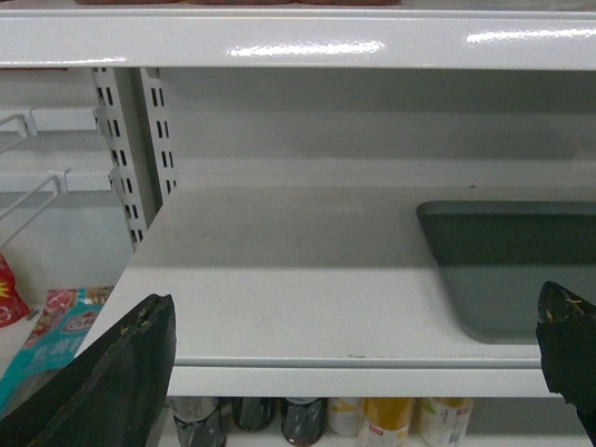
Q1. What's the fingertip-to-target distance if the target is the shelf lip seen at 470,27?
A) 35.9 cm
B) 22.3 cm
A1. B

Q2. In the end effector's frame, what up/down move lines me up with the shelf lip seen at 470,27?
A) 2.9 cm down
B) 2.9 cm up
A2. B

